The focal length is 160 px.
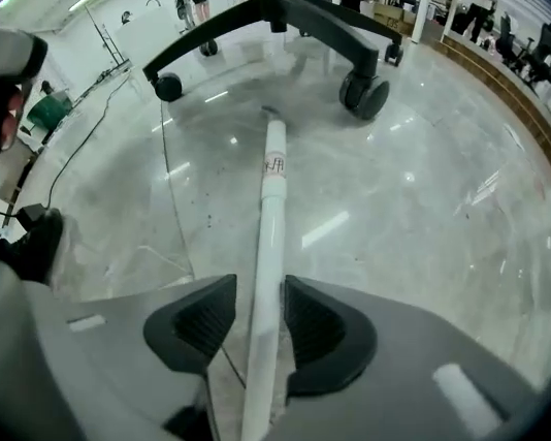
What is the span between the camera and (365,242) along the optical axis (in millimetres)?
143

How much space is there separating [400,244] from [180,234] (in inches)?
9.29

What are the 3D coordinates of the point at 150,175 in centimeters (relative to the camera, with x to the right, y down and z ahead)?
(-19.1, -6.5, 18.9)

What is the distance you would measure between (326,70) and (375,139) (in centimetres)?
24.4

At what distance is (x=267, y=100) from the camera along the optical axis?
22.4 cm

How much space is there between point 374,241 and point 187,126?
320mm

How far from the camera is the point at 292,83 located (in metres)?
0.241

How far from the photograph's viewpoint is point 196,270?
14.7cm

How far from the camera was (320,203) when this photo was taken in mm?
159

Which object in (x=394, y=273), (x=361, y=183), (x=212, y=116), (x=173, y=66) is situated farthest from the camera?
(x=173, y=66)

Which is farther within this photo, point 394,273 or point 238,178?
point 238,178

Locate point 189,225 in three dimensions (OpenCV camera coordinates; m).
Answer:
(-0.096, 0.007, 0.161)

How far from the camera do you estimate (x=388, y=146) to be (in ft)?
0.581

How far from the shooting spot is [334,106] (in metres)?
0.209

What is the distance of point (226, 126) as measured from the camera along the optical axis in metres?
0.207

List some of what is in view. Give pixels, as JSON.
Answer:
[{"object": "broom handle", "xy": [270, 228]}]

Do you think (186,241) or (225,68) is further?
(225,68)

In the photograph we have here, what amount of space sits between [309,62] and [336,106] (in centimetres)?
22.6
